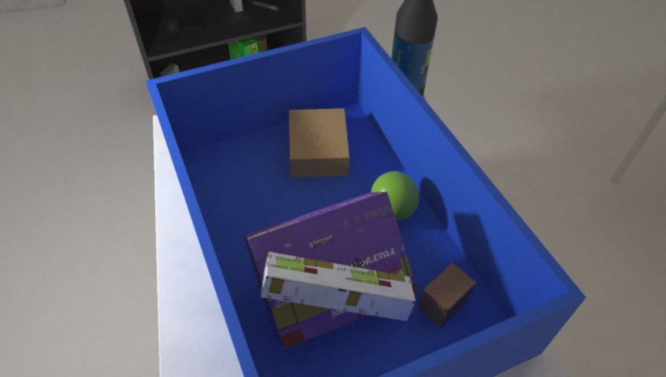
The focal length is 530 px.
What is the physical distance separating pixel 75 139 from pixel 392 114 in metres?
1.650

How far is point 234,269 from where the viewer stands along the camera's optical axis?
0.841 meters

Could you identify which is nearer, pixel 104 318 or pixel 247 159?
pixel 247 159

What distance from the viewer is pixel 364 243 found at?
73.9cm

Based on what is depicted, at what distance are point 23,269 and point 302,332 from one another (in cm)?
143.3

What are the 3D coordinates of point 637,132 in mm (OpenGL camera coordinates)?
(1262, 233, -2208)

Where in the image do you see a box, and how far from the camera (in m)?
(318, 143), 0.949 m

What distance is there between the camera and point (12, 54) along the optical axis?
2.484m

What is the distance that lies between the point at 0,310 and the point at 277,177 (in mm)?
1238

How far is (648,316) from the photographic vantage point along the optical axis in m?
1.680

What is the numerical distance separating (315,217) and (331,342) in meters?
0.188

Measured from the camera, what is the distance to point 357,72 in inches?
40.73

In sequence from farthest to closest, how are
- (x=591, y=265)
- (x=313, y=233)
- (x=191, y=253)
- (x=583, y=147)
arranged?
(x=583, y=147), (x=591, y=265), (x=191, y=253), (x=313, y=233)

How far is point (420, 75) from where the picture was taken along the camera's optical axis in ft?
3.400

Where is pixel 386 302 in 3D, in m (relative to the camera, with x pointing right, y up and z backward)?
(0.068, -0.145, -0.674)

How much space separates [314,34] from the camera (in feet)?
8.575

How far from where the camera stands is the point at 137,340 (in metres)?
1.607

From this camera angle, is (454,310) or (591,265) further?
(591,265)
